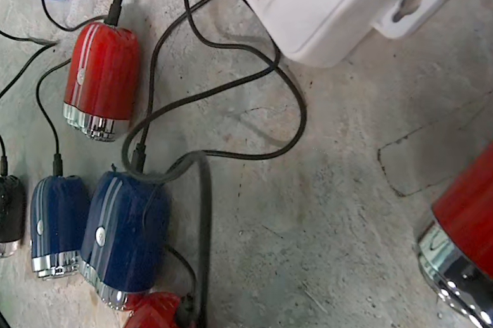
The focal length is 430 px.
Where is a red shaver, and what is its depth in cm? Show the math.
Position in the image: (103, 73)
Opposite edges: (68, 76), (135, 86)
Size in pixels = sqrt((135 - 68)^2 + (86 - 76)^2) = 68 px
Real size ≈ 4.5 cm
Depth = focal length * real size / size in pixels = 430 * 4.5 / 68 = 28.5 cm
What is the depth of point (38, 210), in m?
0.316
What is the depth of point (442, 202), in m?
0.123
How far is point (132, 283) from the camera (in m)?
0.238
